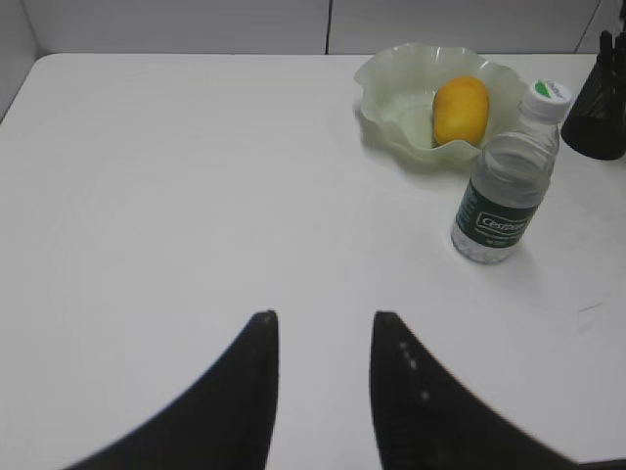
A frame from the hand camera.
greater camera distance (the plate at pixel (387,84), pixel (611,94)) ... the plate at pixel (387,84)
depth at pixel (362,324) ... 39.5 centimetres
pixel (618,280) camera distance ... 44.4 centimetres
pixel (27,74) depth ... 61.0 centimetres
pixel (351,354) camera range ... 37.6 centimetres
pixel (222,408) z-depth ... 7.6 centimetres
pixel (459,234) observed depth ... 44.3 centimetres
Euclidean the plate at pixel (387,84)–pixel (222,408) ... 57.7 centimetres
